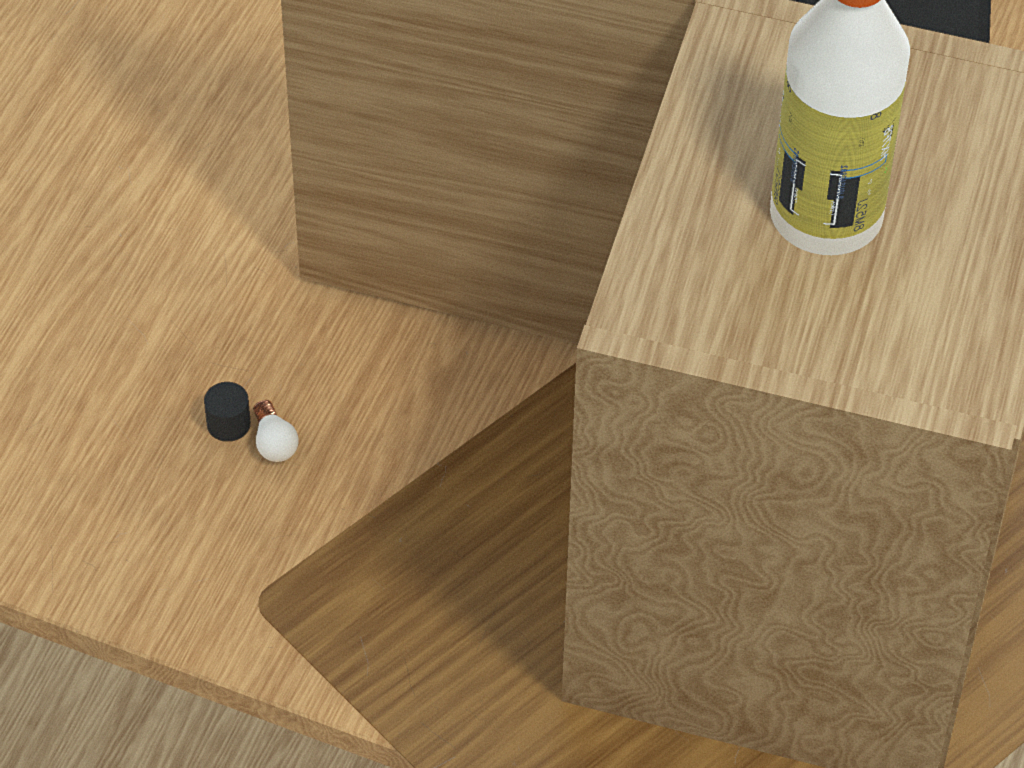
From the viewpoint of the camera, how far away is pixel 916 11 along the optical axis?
2436 mm

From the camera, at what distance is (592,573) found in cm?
201.5

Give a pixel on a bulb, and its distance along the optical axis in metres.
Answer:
(274, 433), 2.237 metres

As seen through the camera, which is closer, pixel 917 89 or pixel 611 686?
pixel 917 89

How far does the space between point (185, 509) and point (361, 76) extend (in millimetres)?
321

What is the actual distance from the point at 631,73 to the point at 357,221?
28.3 cm

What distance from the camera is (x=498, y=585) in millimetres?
2198

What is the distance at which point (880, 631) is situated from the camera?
1.98m

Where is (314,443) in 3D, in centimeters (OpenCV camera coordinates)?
(-13.5, 4.1, 226.7)

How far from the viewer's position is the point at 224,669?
2.16 m

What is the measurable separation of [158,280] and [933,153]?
2.151 ft

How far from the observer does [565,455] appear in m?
2.26

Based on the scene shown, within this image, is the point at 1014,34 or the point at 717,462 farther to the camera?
the point at 1014,34

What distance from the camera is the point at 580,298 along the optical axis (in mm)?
2269

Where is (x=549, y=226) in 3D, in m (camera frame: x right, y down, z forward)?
(0.025, -0.105, 2.216)

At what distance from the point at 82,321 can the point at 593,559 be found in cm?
50.0

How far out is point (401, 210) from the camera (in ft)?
7.38

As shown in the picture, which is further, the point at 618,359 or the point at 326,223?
the point at 326,223
